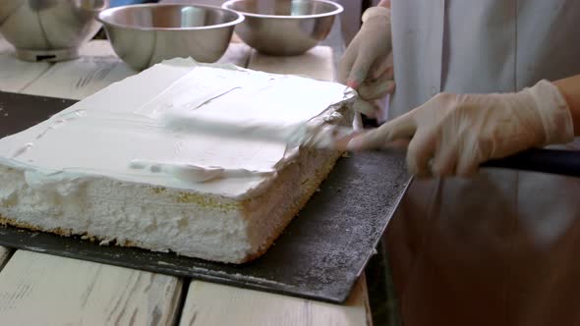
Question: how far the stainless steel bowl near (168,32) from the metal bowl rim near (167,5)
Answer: 15.7 centimetres

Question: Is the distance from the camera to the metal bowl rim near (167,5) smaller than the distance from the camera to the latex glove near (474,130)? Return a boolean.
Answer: false

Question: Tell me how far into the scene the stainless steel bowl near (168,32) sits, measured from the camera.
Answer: 127.5 centimetres

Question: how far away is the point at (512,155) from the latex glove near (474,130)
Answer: 5.0 centimetres

